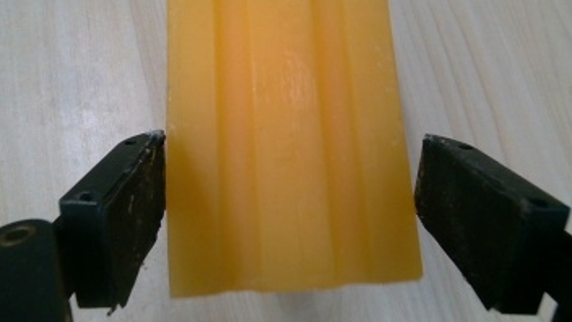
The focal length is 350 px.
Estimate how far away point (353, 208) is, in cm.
10.1
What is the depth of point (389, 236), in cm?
9.9
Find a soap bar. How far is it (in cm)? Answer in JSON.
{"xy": [288, 192], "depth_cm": 10.1}
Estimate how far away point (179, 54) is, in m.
0.110
